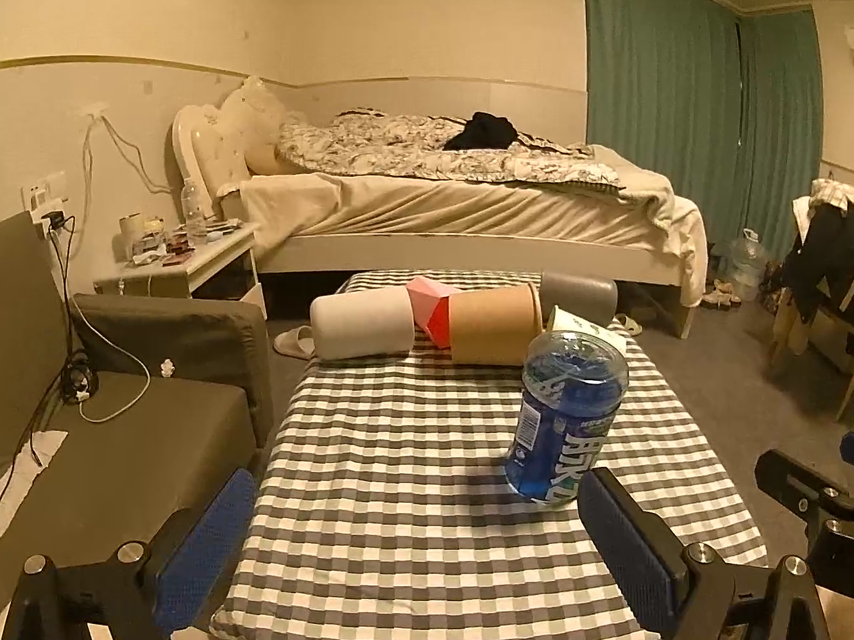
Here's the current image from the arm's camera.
<question>Say which is nearer to the lens: the brown paper cup or the checkered cloth.</question>
<answer>the checkered cloth</answer>
<question>width of the brown paper cup? A rough figure will do.</question>
<answer>approx. 86 mm</answer>
